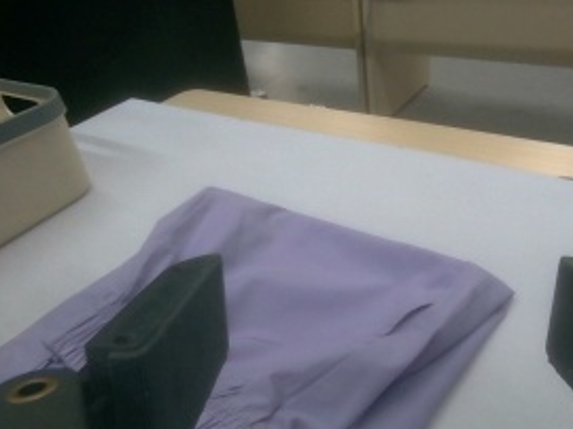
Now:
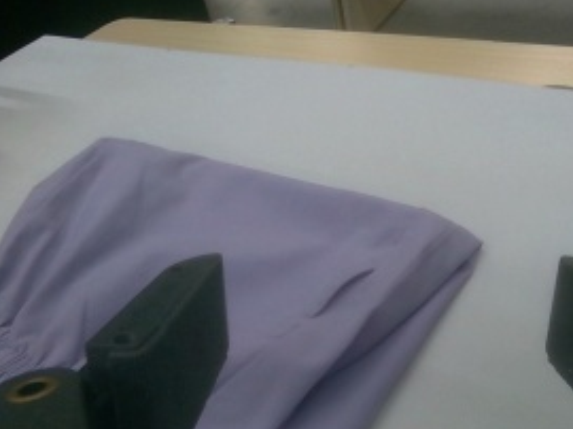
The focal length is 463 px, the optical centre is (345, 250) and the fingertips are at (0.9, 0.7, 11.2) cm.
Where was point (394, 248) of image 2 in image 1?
[447, 289]
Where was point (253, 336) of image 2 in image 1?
[336, 346]
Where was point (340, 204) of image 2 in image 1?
[402, 254]
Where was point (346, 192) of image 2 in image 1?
[407, 244]
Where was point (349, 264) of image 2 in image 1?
[411, 299]
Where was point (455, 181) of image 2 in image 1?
[490, 245]
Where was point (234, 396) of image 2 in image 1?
[327, 385]
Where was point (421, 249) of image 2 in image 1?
[469, 291]
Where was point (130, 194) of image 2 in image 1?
[233, 232]
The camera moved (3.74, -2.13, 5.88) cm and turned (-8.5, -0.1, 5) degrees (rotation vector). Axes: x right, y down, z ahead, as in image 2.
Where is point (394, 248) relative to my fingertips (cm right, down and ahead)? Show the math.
In image 1: (447, 289)
Lens distortion: small
With the camera's turn undone = (447, 289) rotated by (8.5, 0.1, -5) degrees = (448, 211)
Disparity in x = 448 - 394 = 54 px
Pixels from centre = 448 - 345 = 103 px
Depth = (focal length * move right - pixels from centre * move ahead) / disparity = (463 * 3.74 - 103 * 5.88) / 54 = (1731.62 - 605.64) / 54 = 1125.98 / 54 = 20.9 cm
Right of the camera = (x - centre x) * depth / focal length = (394 - 345) * 20.9 / 463 = 2.2 cm
Down from the camera = (y - centre y) * depth / focal length = (248 - 250) * 20.9 / 463 = -0.1 cm
From the fingertips = (right, down, depth) - fingertips = (2.2, -0.1, 20.9) - (0.9, 0.7, 11.2) = (1.3, -0.8, 9.7) cm
Is that point where the fingertips would close? no
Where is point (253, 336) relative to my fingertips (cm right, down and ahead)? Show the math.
In image 1: (336, 346)
Lens distortion: small
With the camera's turn undone = (336, 346) rotated by (8.5, 0.1, -5) degrees = (342, 276)
Disparity in x = 342 - 253 = 89 px
Pixels from centre = 342 - 345 = -3 px
Depth = (focal length * move right - pixels from centre * move ahead) / disparity = (463 * 3.74 - (-3) * 5.88) / 89 = (1731.62 - (-17.64)) / 89 = 1749.26 / 89 = 19.7 cm
Right of the camera = (x - centre x) * depth / focal length = (253 - 345) * 19.7 / 463 = -3.9 cm
Down from the camera = (y - centre y) * depth / focal length = (336 - 250) * 19.7 / 463 = 3.7 cm
From the fingertips = (right, down, depth) - fingertips = (-3.9, 3.7, 19.7) - (0.9, 0.7, 11.2) = (-4.8, 3.0, 8.5) cm
Is that point where the fingertips would close? no
